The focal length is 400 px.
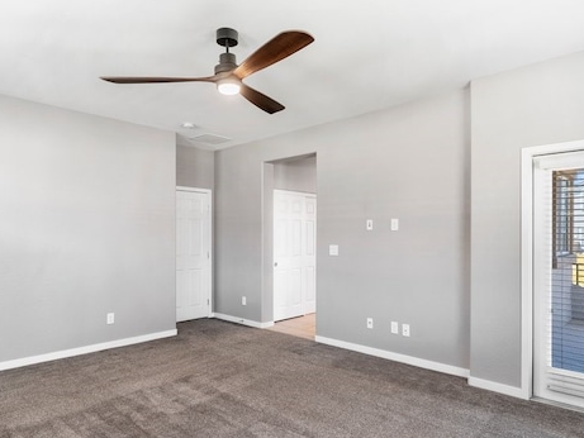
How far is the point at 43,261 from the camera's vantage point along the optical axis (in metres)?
4.17

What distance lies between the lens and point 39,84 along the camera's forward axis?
3.69 meters

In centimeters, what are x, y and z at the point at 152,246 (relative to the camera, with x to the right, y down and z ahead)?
(-177, 35, 506)

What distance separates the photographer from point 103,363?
4062 mm

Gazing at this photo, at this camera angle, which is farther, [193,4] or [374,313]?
[374,313]

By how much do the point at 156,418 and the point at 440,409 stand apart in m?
2.13

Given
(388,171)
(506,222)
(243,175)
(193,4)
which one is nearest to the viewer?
(193,4)

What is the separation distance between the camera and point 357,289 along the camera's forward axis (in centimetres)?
452

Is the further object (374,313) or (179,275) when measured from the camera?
(179,275)

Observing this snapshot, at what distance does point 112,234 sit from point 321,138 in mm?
2766

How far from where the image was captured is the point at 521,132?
3257mm

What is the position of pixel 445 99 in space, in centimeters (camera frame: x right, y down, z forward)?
(149, -115, 386)

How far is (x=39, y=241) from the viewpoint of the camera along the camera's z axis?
4.16m

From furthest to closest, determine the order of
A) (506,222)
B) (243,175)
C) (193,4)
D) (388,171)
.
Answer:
(243,175) → (388,171) → (506,222) → (193,4)

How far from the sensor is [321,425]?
2722 millimetres

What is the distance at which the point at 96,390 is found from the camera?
3363 millimetres

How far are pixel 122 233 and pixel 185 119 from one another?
1563 millimetres

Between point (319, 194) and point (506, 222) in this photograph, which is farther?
point (319, 194)

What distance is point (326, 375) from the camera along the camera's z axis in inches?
147

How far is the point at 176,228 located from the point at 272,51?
399 cm

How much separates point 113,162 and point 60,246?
44.4 inches

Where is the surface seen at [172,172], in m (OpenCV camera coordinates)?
(-1.57, -0.61, 5.29)

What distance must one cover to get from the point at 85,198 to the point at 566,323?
190 inches
